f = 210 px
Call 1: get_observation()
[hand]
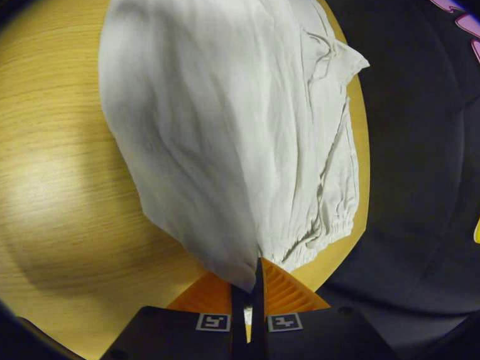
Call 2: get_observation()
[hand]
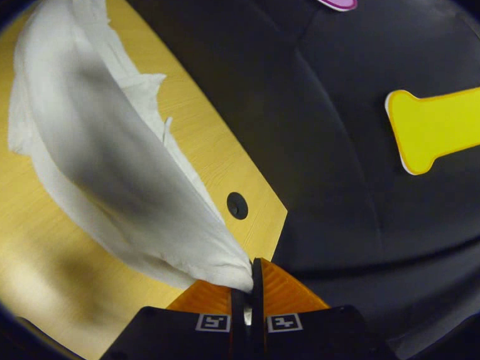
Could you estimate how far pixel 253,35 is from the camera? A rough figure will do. About 26 centimeters.
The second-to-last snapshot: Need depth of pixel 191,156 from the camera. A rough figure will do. The camera is 12 centimeters from pixel 191,156.
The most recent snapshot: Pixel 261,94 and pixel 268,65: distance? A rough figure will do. It's about 6 centimeters.
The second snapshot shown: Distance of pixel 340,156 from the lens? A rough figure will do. That's 32 centimeters.
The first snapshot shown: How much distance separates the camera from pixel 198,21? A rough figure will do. Close to 10 centimeters.
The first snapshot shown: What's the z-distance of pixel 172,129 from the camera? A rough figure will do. Estimated at 11 centimeters.
